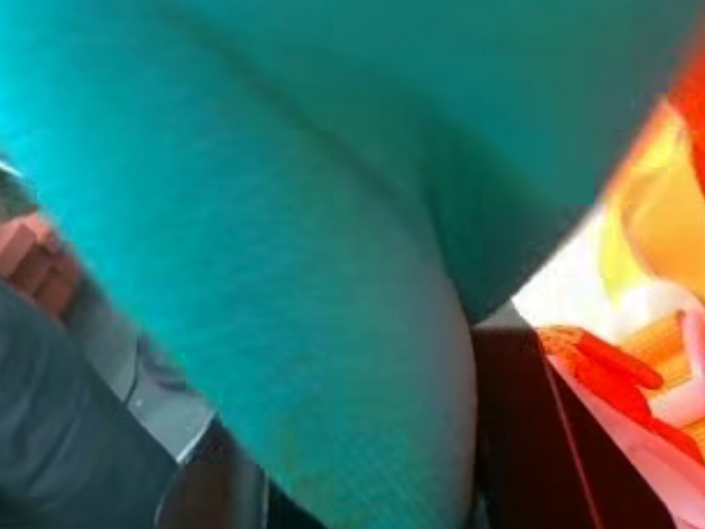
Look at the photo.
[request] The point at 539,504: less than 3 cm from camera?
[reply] nope
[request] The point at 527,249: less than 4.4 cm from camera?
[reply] nope
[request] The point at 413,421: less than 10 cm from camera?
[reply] yep
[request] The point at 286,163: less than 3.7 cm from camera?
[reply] nope
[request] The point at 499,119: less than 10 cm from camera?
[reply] yep
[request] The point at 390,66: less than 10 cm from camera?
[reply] yep
